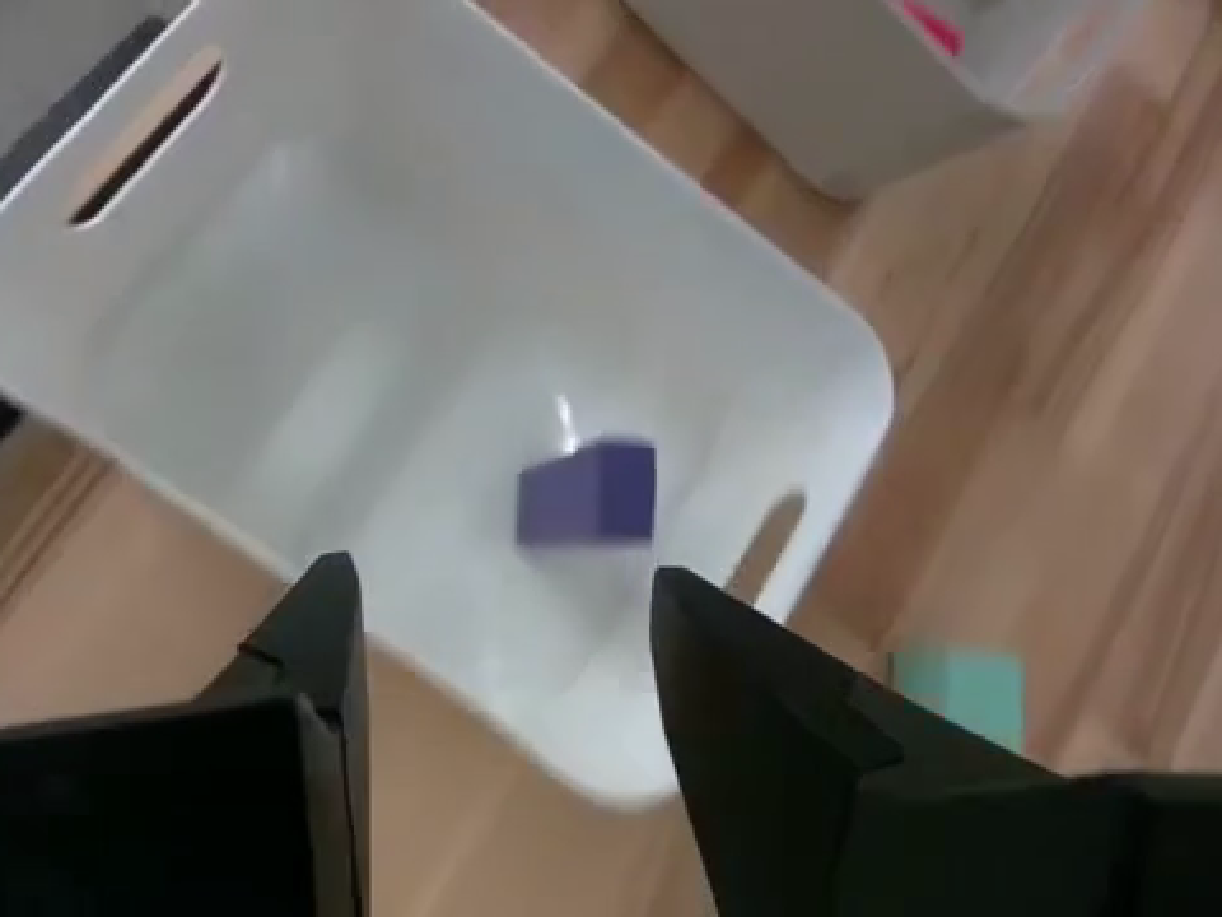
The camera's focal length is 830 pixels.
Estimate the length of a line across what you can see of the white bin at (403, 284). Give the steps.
Actual size: about 19.6 cm
Edge pixels: (100, 105), (800, 587)
Size in the image = sqrt((800 - 100)^2 + (587 - 105)^2) = 850 px
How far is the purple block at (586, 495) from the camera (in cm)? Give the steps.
Actual size: about 2.4 cm
Edge pixels: (586, 444), (586, 543)
Size in the image = 543 - 444 = 99 px
Distance from the camera = focal length * actual size / size in the image = 830 * 2.4 / 99 = 20.1 cm
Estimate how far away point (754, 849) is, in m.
0.074
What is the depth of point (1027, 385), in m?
0.329
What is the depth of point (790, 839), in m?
0.067
